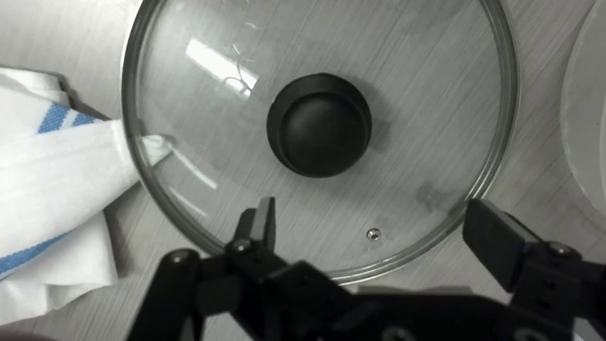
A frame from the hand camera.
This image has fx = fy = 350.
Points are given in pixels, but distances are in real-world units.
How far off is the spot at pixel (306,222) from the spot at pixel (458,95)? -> Best guess: 5 inches.
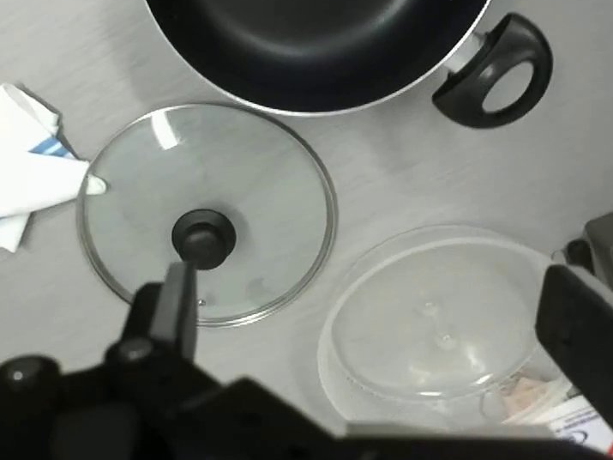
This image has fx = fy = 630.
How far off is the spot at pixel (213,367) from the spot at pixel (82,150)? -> Best guess: 11 inches.
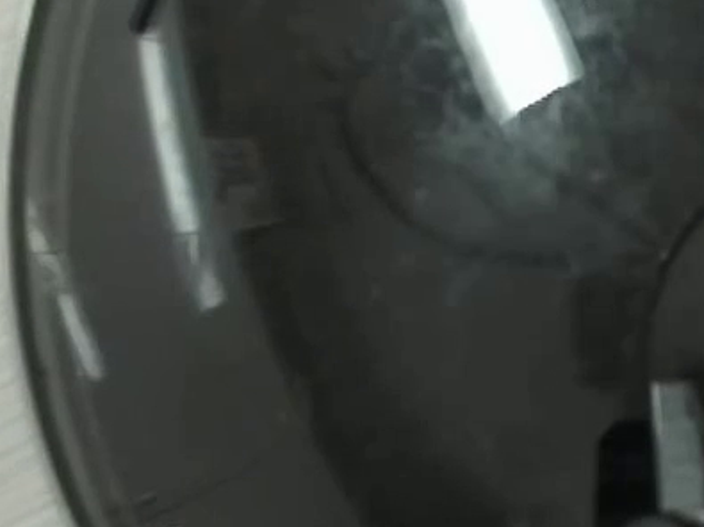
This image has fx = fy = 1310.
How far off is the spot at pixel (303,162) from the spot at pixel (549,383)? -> Best guess: 2 inches.
